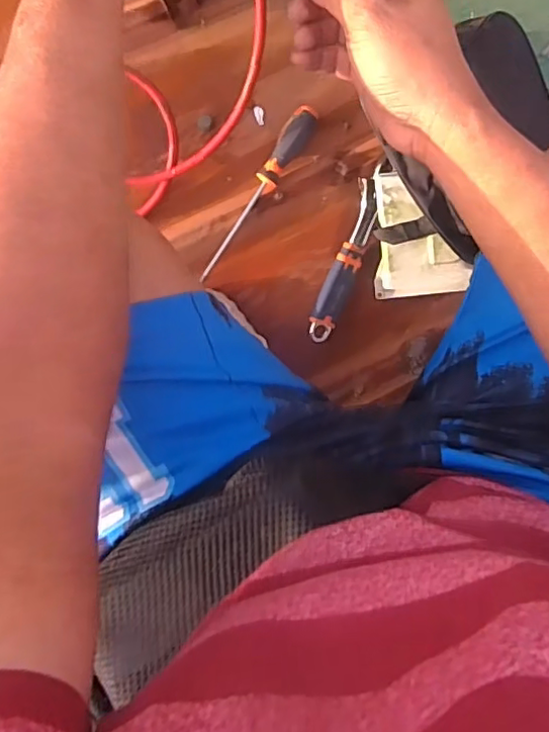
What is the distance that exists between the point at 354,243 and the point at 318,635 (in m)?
0.543

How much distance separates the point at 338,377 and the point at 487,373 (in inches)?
11.77

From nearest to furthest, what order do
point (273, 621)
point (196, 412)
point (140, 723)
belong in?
point (140, 723) < point (273, 621) < point (196, 412)

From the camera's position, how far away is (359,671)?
0.875 feet

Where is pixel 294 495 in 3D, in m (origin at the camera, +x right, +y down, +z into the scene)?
(0.014, 0.071, 0.364)

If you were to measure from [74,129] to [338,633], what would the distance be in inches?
10.35

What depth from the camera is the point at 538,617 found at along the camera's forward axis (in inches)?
9.61

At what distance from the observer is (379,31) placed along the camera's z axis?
0.300 m

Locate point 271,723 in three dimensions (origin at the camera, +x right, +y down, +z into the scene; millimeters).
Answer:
(1, 125, 244)

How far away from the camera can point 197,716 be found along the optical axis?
0.245 m

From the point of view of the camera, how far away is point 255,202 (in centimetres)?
72.5

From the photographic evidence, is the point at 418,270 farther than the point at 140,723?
Yes

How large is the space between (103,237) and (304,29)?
0.182 meters

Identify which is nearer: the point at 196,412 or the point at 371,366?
the point at 196,412

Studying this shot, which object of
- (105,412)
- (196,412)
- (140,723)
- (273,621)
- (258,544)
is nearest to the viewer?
(140,723)

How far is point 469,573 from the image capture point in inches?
11.52

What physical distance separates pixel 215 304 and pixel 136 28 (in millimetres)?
442

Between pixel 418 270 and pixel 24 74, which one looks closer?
pixel 24 74

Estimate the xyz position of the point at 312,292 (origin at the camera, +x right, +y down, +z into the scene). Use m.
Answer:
(0.050, -0.096, 0.764)

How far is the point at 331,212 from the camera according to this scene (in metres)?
0.755

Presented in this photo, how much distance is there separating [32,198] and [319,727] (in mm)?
252

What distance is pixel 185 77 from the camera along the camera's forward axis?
713mm

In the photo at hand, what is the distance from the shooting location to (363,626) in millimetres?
283
